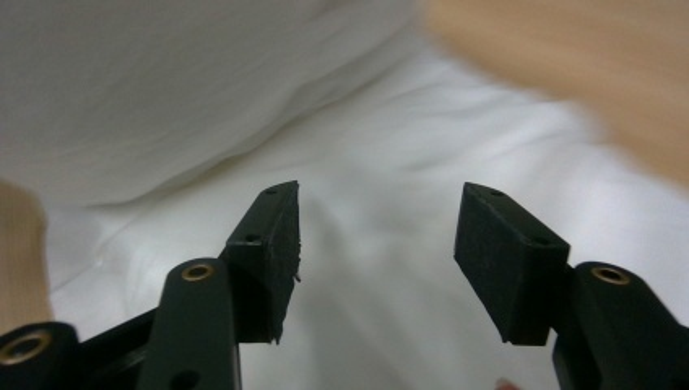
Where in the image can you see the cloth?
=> [366, 122]
